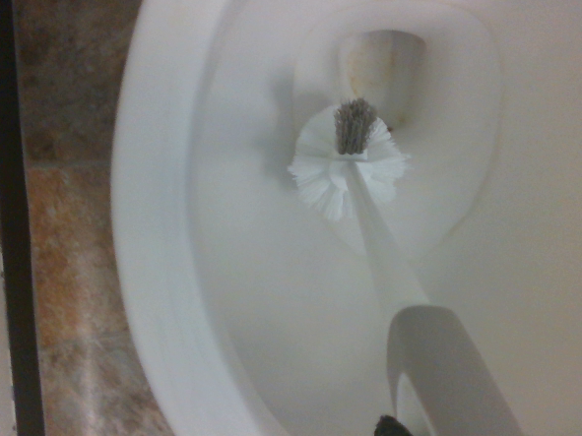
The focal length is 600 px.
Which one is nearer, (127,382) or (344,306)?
(344,306)

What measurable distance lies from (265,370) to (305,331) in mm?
49

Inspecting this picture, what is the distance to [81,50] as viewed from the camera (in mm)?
648

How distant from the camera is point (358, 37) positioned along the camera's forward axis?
556 millimetres

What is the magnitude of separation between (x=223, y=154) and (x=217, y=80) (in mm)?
48

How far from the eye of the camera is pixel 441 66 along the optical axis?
1.683ft

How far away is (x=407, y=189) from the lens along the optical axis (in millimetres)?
490

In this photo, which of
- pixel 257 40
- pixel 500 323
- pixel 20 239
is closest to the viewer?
pixel 257 40

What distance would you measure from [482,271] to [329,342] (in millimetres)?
128

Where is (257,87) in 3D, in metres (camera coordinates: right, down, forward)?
(-0.023, -0.088, 0.400)

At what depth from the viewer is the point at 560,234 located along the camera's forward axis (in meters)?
0.415

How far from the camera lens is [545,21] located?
0.404 metres

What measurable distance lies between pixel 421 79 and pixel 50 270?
0.436 meters

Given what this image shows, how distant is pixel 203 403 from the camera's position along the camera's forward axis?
31.2 cm

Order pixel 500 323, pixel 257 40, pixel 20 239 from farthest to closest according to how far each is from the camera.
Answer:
pixel 20 239, pixel 500 323, pixel 257 40

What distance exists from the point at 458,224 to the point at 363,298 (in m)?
0.095

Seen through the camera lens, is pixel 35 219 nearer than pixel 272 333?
No

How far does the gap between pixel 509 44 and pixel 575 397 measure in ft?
0.817

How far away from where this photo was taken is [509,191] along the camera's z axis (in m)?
0.450

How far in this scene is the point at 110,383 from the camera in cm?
66.9

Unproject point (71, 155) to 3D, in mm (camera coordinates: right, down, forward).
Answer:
(-240, -68, 653)

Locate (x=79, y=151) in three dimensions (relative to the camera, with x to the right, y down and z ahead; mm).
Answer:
(-231, -73, 654)
